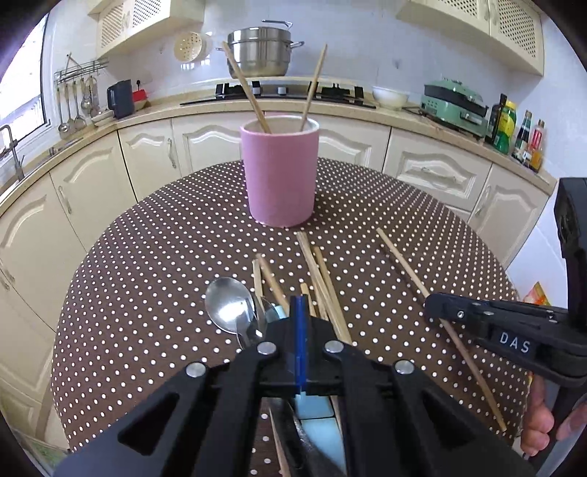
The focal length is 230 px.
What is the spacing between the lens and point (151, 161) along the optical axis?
2.815 ft

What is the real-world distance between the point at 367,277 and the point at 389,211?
12.8 centimetres

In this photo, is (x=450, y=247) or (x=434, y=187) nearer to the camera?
(x=450, y=247)

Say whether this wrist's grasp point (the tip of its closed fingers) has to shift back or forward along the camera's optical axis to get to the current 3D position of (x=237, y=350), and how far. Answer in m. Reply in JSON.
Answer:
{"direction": "forward", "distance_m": 0.020}

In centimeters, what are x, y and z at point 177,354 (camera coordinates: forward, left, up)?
(14.1, 9.0, -8.3)

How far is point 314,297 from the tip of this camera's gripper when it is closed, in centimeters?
6.2

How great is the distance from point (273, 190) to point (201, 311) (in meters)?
0.14

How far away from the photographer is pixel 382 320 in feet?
0.57

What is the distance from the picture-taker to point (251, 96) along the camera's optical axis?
21.6 centimetres

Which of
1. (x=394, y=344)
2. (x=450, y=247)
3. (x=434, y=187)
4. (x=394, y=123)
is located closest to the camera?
(x=394, y=344)

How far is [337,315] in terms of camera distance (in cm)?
17.1

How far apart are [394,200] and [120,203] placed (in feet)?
4.13

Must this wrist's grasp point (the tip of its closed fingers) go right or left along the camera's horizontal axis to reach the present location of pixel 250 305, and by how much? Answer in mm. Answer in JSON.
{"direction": "left", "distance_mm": 34}

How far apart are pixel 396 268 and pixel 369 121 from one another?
1.843 ft

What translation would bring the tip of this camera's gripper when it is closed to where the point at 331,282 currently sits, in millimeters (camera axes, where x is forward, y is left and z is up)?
(72, -33, 1)

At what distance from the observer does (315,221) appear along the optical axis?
0.27m

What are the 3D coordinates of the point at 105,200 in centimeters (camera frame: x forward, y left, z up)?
(81.8, 95.2, 22.5)

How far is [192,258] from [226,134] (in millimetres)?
669

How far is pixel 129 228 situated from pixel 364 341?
1.018ft

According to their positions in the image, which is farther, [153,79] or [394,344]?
[153,79]

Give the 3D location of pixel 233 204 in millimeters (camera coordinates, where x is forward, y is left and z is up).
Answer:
(290, 83, 55)

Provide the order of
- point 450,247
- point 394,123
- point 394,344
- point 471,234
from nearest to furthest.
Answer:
point 394,344, point 450,247, point 471,234, point 394,123

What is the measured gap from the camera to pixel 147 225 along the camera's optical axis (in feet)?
0.83

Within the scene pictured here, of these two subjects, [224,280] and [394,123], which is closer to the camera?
[224,280]

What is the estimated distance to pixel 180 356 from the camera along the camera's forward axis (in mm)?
141

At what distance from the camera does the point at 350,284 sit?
20.2 cm

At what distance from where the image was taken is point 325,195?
12.16 inches
